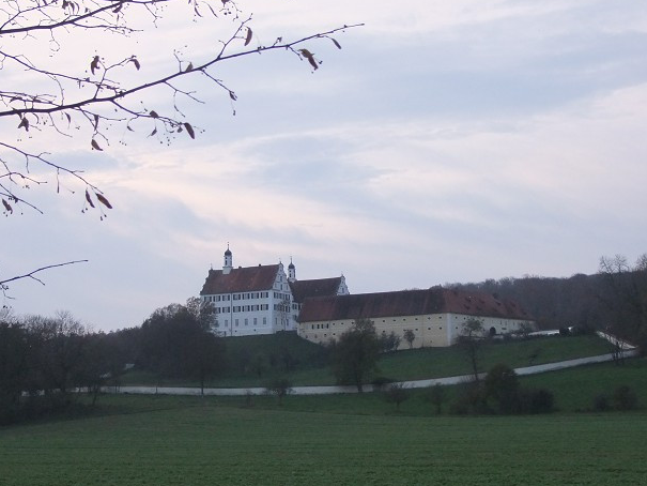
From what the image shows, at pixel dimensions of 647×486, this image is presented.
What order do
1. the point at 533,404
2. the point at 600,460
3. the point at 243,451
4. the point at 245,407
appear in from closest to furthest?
the point at 600,460, the point at 243,451, the point at 533,404, the point at 245,407

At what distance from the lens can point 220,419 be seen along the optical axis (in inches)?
2552

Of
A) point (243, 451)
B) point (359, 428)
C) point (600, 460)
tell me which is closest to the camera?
point (600, 460)

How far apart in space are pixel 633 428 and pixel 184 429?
28271 millimetres

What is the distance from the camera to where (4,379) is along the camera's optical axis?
235 feet

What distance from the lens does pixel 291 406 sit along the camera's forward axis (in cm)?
7772

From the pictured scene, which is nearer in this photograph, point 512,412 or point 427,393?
point 512,412

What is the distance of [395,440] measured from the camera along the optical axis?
3982 centimetres

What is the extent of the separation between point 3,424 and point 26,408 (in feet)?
7.75

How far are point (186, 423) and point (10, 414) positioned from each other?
60.9 ft

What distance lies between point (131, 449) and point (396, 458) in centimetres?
1599

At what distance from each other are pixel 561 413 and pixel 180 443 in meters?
30.2

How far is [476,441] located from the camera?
122 ft

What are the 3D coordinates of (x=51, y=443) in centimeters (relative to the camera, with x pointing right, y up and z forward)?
(-1484, -1096, 4859)

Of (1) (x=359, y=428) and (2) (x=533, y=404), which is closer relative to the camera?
(1) (x=359, y=428)

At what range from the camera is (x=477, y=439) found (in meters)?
38.8

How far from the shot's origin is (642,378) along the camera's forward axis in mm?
73420

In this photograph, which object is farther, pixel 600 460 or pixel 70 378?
pixel 70 378

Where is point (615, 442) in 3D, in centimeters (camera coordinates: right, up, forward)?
(1106, -756, 3364)

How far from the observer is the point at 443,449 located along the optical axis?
109 ft

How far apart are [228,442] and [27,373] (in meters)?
35.8

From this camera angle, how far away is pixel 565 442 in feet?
114

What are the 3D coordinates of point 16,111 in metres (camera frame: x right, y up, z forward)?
(-2.31, 0.98, 6.74)
